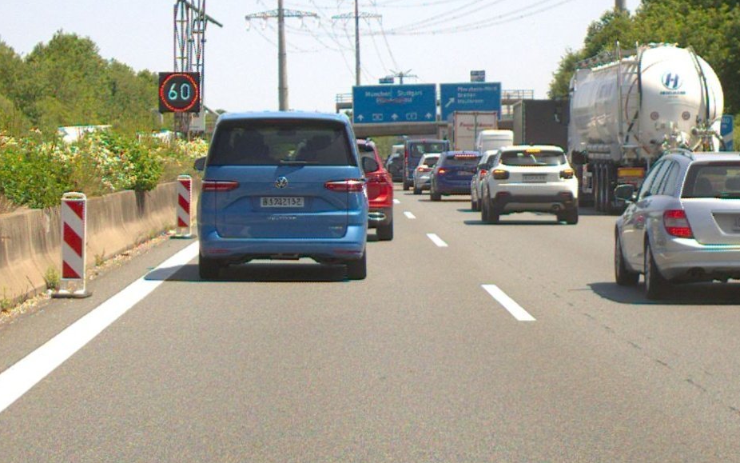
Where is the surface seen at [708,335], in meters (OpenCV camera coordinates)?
(2.66, 0.81, 21.58)

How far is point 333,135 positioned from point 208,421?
15.2 m

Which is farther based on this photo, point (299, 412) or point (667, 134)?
point (667, 134)

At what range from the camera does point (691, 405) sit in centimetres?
1593

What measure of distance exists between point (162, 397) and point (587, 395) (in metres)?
2.56

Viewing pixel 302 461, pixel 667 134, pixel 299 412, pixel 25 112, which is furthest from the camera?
pixel 667 134

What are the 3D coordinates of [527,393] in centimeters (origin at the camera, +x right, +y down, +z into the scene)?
(97, 98, 1677)

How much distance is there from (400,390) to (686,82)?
4437 cm

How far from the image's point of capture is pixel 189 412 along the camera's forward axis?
15.3 meters

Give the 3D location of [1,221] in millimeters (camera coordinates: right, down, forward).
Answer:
(-3275, -81, 24316)

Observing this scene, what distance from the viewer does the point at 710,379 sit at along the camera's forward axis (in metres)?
17.7

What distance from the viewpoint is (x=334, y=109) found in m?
30.4

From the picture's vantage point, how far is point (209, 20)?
75.3 meters

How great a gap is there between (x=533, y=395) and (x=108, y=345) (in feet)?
15.2

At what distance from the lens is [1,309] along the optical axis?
22215mm

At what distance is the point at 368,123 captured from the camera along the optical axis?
1182 inches

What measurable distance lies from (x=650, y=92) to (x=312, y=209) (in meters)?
31.6

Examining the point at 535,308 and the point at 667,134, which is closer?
the point at 535,308

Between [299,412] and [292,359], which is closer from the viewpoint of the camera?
[299,412]

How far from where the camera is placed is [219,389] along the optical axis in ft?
54.9

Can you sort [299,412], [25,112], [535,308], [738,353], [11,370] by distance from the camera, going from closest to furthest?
[299,412], [11,370], [738,353], [535,308], [25,112]

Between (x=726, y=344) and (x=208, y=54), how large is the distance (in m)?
55.3

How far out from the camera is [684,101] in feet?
198
